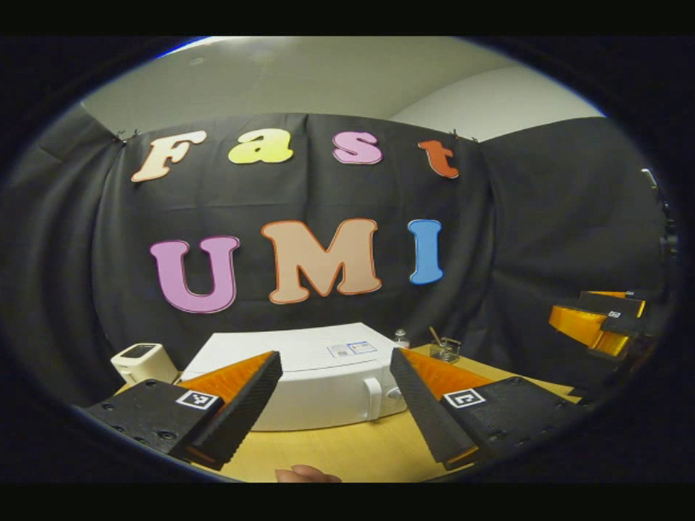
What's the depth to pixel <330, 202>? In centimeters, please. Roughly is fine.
Approximately 64 cm
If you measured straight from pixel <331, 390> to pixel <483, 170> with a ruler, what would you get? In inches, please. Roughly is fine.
Approximately 37 in
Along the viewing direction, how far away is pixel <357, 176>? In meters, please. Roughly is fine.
Approximately 0.67 m
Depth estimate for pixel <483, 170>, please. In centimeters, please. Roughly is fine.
Approximately 73 cm
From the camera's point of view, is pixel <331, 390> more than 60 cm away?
No
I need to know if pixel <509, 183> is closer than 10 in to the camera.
No
